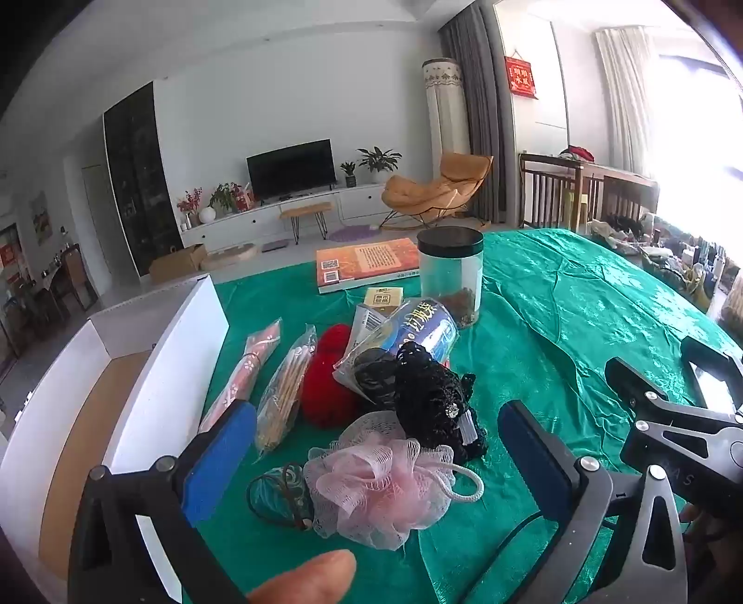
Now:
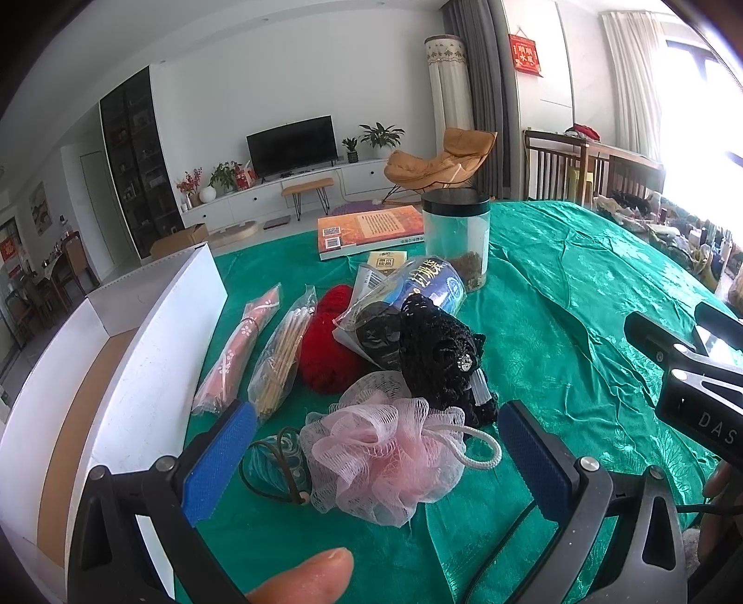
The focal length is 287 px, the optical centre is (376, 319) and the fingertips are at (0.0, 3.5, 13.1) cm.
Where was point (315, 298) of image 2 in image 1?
[315, 337]
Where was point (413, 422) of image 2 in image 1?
[406, 460]
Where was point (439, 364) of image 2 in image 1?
[429, 412]
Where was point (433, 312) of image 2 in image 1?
[425, 362]
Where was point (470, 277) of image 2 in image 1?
[463, 314]
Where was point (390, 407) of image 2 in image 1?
[385, 448]
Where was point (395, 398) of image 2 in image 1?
[390, 438]
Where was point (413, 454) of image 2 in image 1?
[406, 488]
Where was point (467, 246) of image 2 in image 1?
[461, 282]
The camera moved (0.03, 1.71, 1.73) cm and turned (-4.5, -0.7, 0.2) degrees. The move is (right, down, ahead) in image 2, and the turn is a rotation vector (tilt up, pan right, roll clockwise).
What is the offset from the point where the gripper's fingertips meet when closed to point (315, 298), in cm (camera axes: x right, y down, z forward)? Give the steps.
Match in image 1: (315, 337)
Lens distortion: small
Without the rotation = (315, 337) rotated by (4.5, 0.7, -0.2) degrees = (319, 315)
Parallax in y = 315 - 298 = 17 px
Pixels from centre = 315 - 319 = -4 px
Depth = (focal length * move down - pixels from centre * move ahead) / parallax = (287 * 1.71 - (-4) * 1.73) / 17 = (490.77 - (-6.92)) / 17 = 497.69 / 17 = 29.3 cm
Right of the camera: about -6.4 cm
Down from the camera: about -2.3 cm
Offset = (right, down, depth) - fingertips = (-6.4, -2.3, 29.3) - (0.0, 3.5, 13.1) = (-6.4, -5.8, 16.2) cm
Between the fingers? no
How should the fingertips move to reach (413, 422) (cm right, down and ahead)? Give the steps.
Match in image 1: (406, 460)
Lens distortion: too large to triangulate
Depth by eye: about 14.2 cm
Right of the camera: about 1.9 cm
Down from the camera: about 5.3 cm
Offset = (right, down, depth) - fingertips = (1.9, 5.3, 14.2) - (0.0, 3.5, 13.1) = (1.9, 1.8, 1.1) cm
Between the fingers? no
